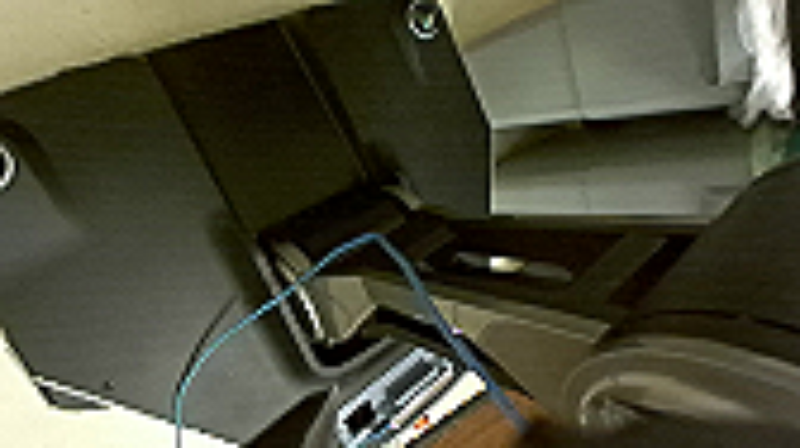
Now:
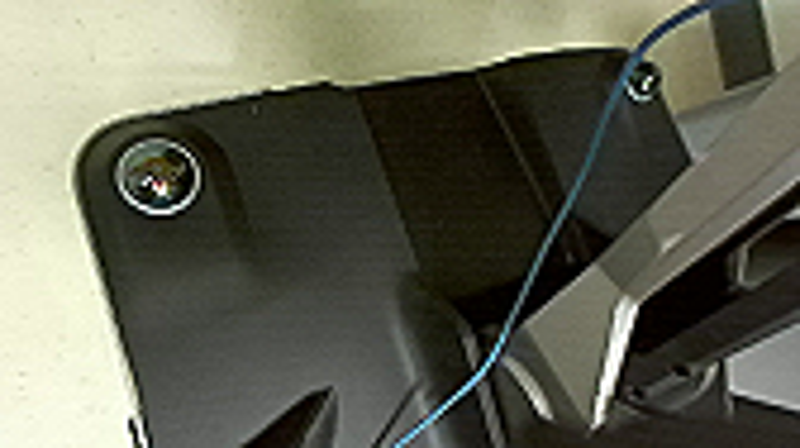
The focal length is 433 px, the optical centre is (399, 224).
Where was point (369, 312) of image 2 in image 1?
[185, 245]
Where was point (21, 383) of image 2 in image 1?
out of view
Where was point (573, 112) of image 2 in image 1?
[364, 55]
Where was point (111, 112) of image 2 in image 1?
out of view
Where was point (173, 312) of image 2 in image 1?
[15, 266]
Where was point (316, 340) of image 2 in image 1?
[144, 271]
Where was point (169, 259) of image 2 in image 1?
out of view
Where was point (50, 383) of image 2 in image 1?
out of view
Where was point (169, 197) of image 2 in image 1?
out of view
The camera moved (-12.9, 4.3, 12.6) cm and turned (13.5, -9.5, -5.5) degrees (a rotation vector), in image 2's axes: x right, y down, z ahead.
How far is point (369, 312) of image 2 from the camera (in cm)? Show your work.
In image 1: (185, 245)
Lens distortion: small
With the camera's turn undone = (185, 245) rotated by (-13.5, 9.5, 5.5) degrees = (257, 329)
Parallax in x = 257 - 369 = -112 px
Pixels from centre = 257 - 399 = -142 px
Depth = (focal length * move right - pixels from centre * move ahead) / parallax = (433 * (-12.9) - (-142) * 12.6) / (-112) = (-5585.7 - (-1789.2)) / (-112) = -3796.5 / (-112) = 33.9 cm
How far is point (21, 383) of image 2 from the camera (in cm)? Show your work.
In image 1: out of view, so can't triangulate
Estimated depth ≈ 48.0 cm
